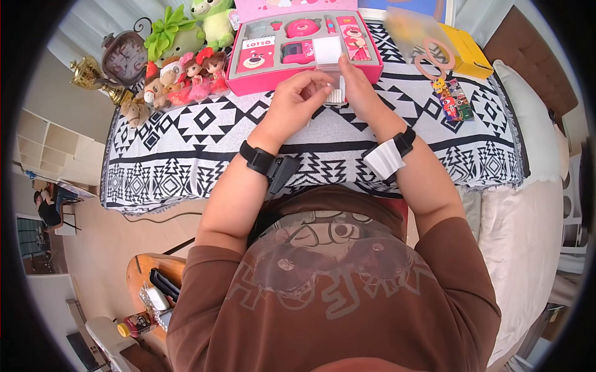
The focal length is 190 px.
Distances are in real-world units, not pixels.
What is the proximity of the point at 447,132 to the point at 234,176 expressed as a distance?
451mm

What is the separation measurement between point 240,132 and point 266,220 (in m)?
0.195

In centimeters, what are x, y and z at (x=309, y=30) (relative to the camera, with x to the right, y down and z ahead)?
(1.0, -35.7, 33.1)

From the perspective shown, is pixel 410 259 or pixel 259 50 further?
pixel 259 50

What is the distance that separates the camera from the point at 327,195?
1.398 ft

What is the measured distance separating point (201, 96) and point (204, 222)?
300 millimetres

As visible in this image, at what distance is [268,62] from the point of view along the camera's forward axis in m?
0.331

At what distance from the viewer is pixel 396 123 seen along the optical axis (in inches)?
10.78

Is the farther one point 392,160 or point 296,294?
point 392,160

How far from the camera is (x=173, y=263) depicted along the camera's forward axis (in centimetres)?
37.1

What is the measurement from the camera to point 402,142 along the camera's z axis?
0.268m

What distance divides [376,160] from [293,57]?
0.260 meters

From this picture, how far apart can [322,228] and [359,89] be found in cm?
23.8

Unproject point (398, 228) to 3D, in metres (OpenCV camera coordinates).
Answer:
(0.224, 0.102, 0.410)

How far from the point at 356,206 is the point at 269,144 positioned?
8.90 inches

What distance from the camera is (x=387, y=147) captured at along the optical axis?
284 mm

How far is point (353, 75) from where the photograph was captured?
25.3cm

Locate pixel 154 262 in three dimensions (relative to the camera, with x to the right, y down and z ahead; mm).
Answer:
(-416, 213, 372)

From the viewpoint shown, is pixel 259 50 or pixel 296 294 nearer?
pixel 296 294

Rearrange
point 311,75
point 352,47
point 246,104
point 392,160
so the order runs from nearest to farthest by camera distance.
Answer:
point 311,75 < point 392,160 < point 352,47 < point 246,104

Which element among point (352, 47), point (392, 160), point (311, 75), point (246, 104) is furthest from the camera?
point (246, 104)

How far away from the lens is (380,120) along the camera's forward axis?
27.8cm

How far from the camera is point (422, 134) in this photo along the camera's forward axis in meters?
0.337
